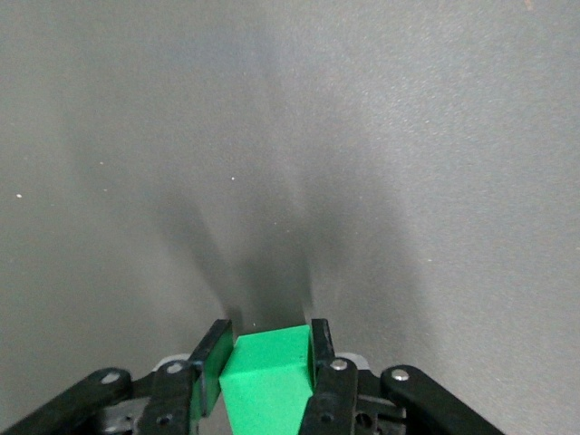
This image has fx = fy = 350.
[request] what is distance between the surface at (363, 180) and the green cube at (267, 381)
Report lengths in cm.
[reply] 9.2 cm
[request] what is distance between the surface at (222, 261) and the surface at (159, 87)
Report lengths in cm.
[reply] 8.8 cm
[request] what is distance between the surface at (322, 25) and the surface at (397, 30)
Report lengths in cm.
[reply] 3.2 cm
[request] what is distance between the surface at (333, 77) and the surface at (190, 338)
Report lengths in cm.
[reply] 14.6 cm
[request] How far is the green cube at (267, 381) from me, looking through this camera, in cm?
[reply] 13.1 cm
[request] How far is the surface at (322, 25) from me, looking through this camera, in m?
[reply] 0.150 m
